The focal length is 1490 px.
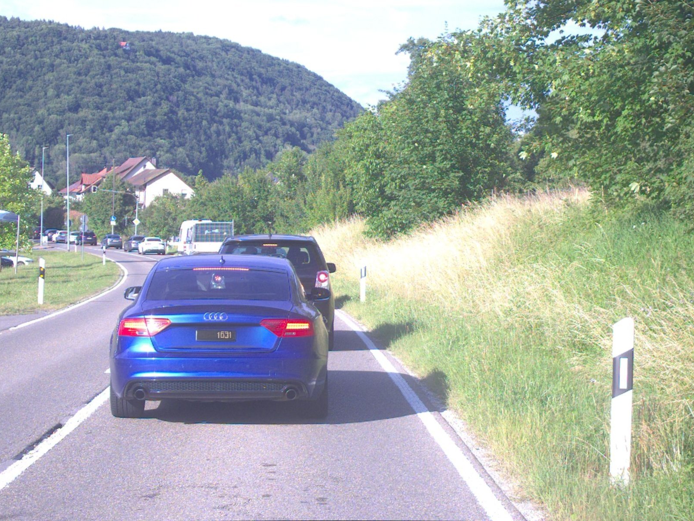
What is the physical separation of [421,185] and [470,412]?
45046mm

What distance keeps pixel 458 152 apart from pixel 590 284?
1286 inches

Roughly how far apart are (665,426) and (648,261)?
14436 millimetres

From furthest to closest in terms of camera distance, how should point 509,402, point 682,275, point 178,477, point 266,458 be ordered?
point 682,275, point 509,402, point 266,458, point 178,477

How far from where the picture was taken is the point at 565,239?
34.8m

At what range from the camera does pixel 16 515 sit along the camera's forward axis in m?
8.25

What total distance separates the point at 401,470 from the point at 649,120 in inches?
649

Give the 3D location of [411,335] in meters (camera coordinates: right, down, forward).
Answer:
(0.96, 1.10, 22.07)

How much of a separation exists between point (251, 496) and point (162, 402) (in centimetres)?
289

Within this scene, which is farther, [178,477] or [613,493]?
[178,477]

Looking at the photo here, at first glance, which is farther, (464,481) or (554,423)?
(554,423)

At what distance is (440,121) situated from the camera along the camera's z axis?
5636 cm

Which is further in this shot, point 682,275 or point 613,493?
point 682,275

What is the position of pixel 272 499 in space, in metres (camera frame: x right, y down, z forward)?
(-0.44, 1.40, 8.75)

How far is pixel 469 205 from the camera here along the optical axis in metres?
56.4

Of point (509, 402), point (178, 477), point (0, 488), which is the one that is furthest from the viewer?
point (509, 402)

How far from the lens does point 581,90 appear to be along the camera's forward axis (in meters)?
24.0

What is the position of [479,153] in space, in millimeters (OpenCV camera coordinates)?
(5003, -4004, 56082)

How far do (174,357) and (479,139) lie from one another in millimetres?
45297

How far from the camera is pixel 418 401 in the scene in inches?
556

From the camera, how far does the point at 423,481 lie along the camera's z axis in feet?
31.3

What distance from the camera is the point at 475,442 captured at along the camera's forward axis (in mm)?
11620

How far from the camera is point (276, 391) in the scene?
37.7 feet
